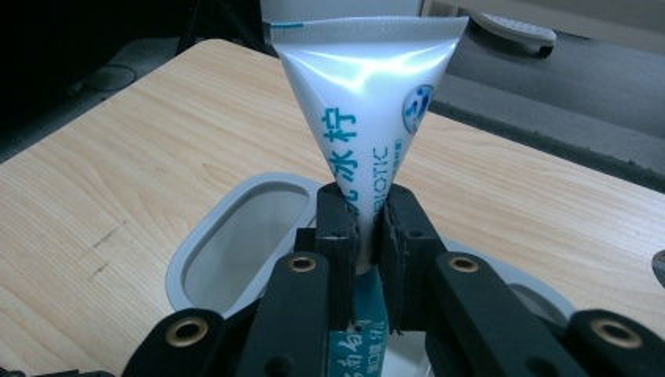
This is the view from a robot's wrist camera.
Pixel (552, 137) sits 4 ft from the camera.
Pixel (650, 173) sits 4 ft from the camera.
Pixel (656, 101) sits 4 ft from the camera.
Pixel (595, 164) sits 4 ft from the camera.
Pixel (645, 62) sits 5 ft from the camera.
